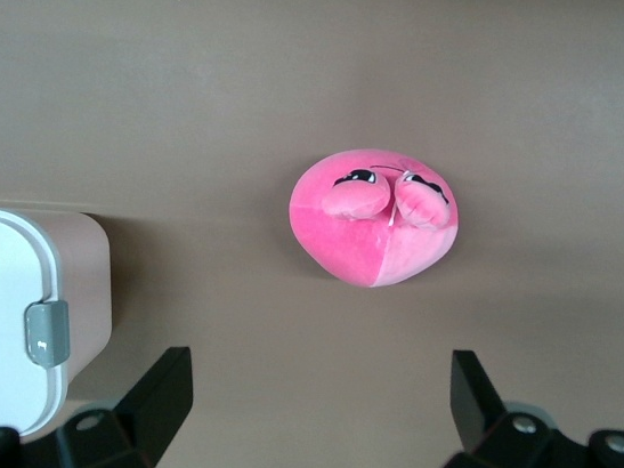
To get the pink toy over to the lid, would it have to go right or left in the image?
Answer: left
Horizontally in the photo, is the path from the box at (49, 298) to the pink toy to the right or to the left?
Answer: right
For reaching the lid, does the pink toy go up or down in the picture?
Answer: down
